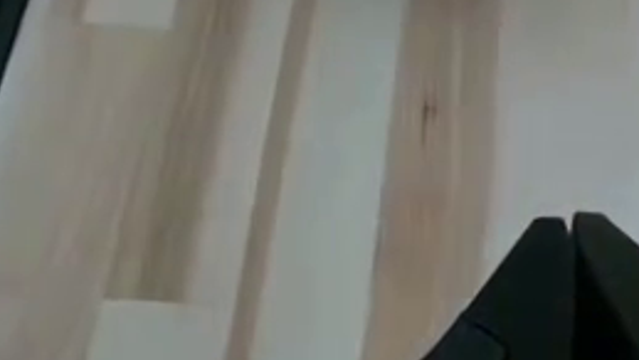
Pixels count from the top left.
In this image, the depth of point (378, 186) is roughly 29.6 centimeters.
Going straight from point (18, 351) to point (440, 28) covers 18.5 centimeters.
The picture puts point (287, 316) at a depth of 28.4 centimeters.
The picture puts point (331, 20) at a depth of 32.0 centimeters.
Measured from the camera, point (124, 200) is 30.5 centimeters away.
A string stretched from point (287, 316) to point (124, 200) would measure 7.2 centimeters.
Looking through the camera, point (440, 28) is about 31.4 centimeters away.
